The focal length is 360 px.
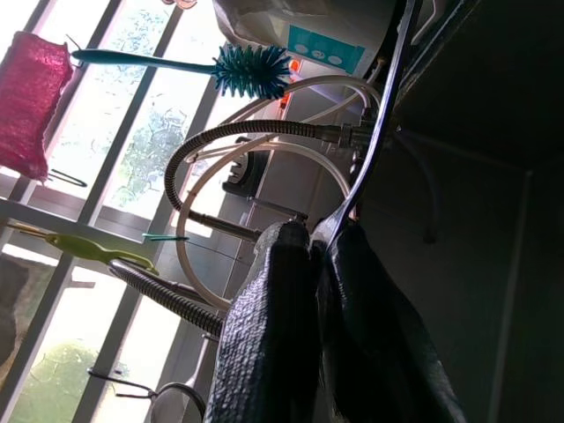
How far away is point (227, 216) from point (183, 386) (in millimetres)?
258

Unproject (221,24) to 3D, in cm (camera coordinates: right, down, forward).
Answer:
(-9.1, -26.9, 50.8)

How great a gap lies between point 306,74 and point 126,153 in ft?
1.04

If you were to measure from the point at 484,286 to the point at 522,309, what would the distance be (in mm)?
47

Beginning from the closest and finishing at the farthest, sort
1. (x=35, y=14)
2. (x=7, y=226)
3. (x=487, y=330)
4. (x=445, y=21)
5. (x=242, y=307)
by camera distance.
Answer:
(x=242, y=307) < (x=445, y=21) < (x=487, y=330) < (x=7, y=226) < (x=35, y=14)

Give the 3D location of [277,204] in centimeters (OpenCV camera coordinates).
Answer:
(-1.1, -1.0, 50.9)

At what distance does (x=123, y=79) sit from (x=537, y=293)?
657mm

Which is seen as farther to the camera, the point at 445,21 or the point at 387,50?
the point at 387,50

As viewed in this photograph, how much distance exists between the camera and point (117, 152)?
1.748 ft

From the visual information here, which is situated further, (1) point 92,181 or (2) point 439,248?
(1) point 92,181

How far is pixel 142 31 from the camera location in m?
0.60

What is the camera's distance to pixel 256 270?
0.07 meters

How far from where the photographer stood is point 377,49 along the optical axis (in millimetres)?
443

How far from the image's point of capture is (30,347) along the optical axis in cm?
47.1

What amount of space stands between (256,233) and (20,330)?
1.125 feet

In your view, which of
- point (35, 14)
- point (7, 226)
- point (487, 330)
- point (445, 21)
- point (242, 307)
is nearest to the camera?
point (242, 307)

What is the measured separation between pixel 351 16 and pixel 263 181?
0.24m

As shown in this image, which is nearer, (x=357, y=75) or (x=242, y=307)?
(x=242, y=307)

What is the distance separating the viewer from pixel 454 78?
1.170 ft

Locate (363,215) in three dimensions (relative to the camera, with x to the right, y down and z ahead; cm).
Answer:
(10.1, 0.6, 45.4)

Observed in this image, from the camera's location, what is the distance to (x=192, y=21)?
0.61 m

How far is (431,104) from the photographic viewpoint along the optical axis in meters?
0.40

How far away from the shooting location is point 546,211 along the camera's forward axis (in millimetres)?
433
